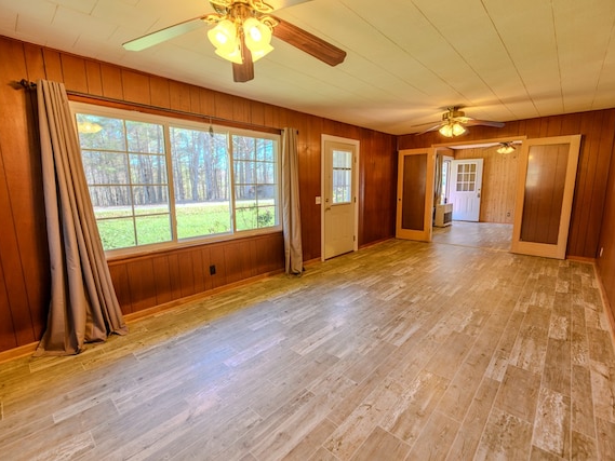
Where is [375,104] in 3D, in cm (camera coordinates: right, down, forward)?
(92, -169, 381)

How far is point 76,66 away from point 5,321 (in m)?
2.09

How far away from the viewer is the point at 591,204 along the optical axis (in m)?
4.33

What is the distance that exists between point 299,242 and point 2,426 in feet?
10.3

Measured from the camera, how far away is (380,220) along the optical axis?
20.7ft

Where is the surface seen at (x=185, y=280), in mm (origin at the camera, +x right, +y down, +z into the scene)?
(-1360, 556, 3260)

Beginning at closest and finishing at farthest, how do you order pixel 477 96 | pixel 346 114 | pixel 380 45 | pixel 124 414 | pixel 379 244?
pixel 124 414, pixel 380 45, pixel 477 96, pixel 346 114, pixel 379 244

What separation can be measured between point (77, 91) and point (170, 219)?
1326 mm

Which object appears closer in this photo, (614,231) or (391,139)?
(614,231)

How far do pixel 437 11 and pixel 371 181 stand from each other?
4168 mm

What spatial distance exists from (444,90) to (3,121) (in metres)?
3.98

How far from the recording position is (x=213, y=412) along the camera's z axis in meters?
1.73

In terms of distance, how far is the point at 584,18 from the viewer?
180cm

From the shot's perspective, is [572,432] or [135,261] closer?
[572,432]

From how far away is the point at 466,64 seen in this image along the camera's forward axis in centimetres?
250

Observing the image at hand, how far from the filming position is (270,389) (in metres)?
1.91

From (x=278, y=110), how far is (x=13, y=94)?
8.45 ft

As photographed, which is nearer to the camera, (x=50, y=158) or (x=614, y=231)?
(x=50, y=158)

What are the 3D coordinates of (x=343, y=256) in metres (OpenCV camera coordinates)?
(0.66, 0.47, 5.21)

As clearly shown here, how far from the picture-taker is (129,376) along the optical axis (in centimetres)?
208

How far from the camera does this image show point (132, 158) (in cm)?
283

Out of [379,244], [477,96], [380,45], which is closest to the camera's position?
[380,45]

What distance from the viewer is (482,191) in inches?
342
